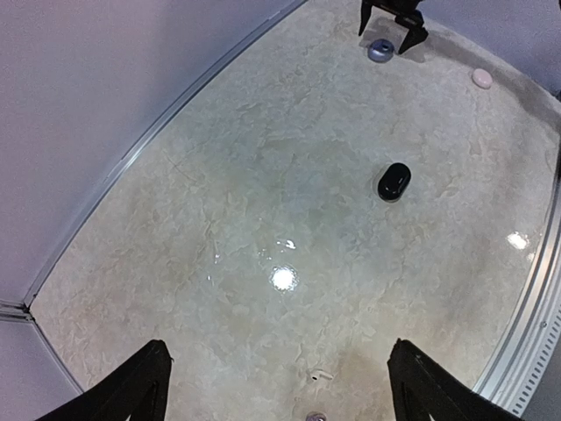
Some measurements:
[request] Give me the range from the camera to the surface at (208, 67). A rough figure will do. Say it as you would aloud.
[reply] Twenty-three inches
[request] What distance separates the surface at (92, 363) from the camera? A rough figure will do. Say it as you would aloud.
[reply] Sixteen inches
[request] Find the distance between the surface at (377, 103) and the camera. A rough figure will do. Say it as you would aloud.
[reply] Twenty inches
